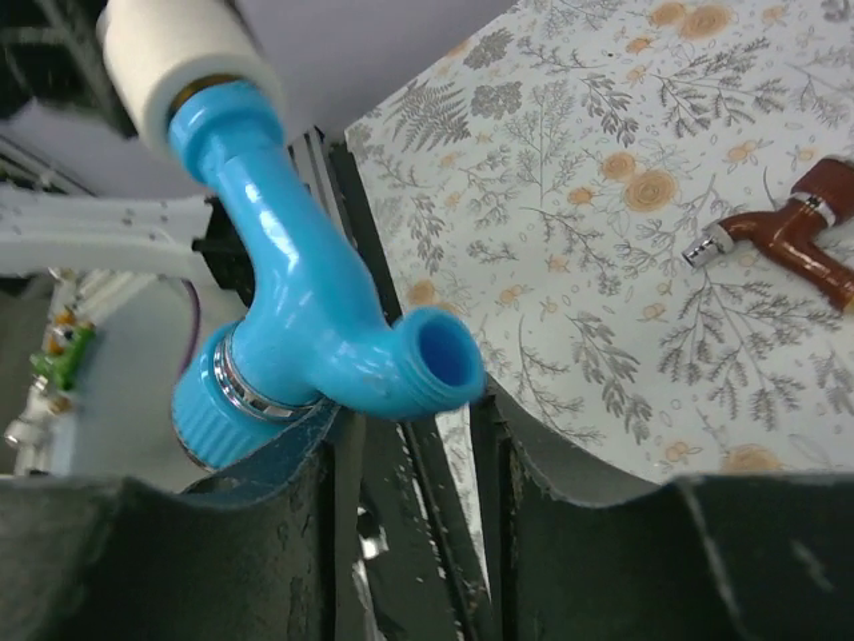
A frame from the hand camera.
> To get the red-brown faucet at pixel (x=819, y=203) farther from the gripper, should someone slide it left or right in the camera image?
right
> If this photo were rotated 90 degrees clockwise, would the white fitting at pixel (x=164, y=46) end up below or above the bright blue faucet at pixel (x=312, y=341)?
above
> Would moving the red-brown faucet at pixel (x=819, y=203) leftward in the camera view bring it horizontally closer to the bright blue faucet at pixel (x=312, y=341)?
yes
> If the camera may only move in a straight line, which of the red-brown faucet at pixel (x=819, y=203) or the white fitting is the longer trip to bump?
the red-brown faucet
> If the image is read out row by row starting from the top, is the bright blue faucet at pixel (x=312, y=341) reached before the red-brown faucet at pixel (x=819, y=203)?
no
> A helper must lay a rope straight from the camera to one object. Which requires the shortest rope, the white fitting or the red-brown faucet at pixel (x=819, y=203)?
the white fitting
